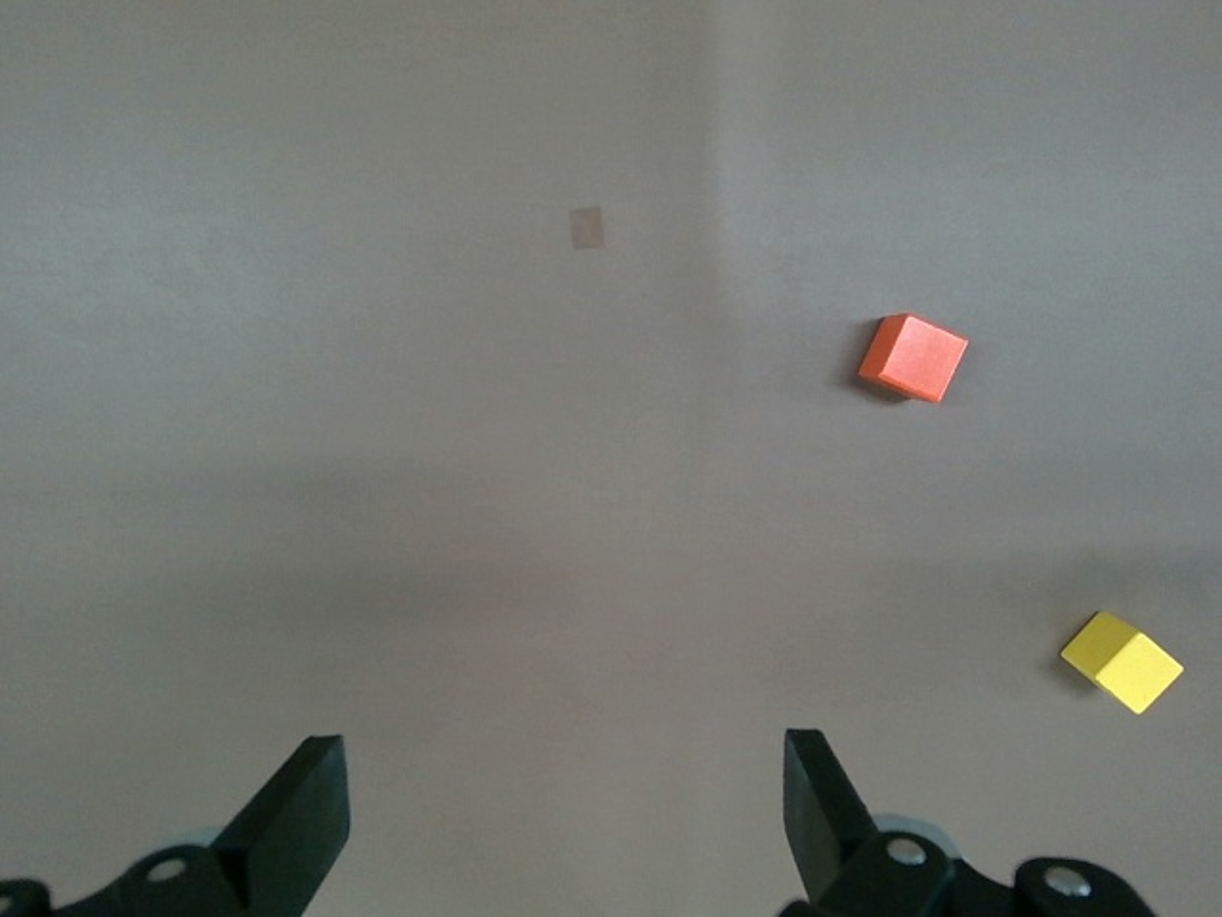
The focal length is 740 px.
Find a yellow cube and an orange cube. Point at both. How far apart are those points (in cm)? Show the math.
Yellow cube: at (1110, 650), depth ~ 56.2 cm
Orange cube: at (913, 354), depth ~ 52.0 cm
Gap across the image ~ 27.8 cm
Depth gap = 56.2 - 52.0 = 4.2 cm
Distance = sqrt(gap across the image**2 + depth gap**2) = sqrt(27.8**2 + 4.2**2) = 28.1 cm
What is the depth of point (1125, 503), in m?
0.583
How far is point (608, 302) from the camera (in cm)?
55.7
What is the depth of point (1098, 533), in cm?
58.7
